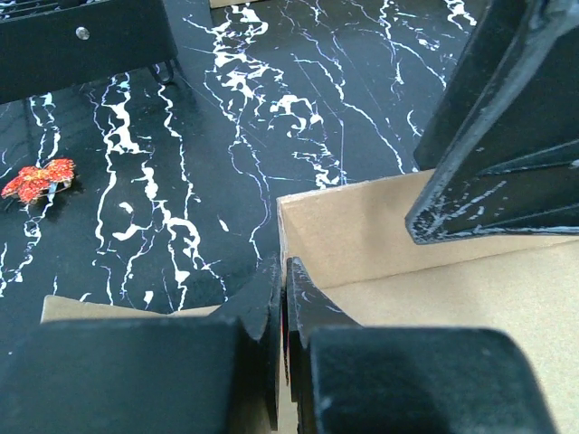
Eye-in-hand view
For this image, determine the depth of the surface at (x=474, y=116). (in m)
0.097 m
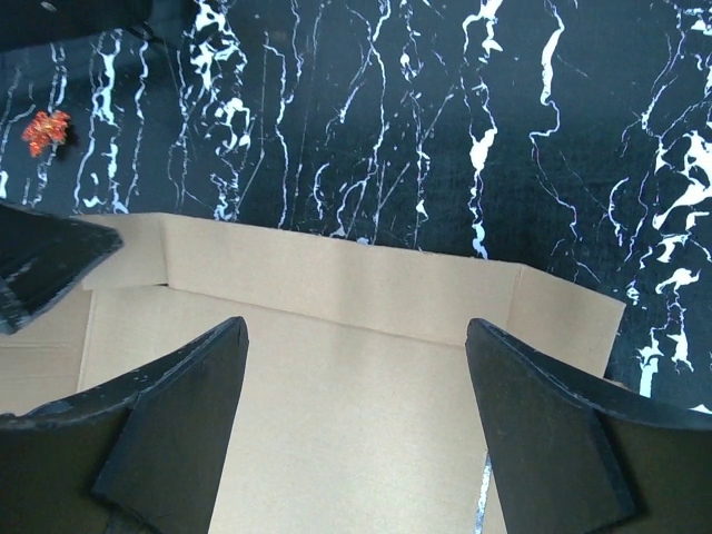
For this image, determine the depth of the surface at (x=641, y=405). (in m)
0.076 m
